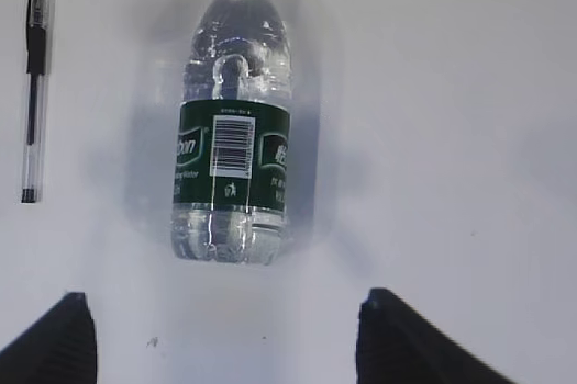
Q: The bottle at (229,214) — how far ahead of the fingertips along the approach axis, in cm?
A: About 13.7 cm.
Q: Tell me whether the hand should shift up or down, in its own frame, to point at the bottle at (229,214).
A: Down.
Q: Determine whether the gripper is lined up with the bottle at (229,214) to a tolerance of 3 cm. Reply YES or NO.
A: NO.
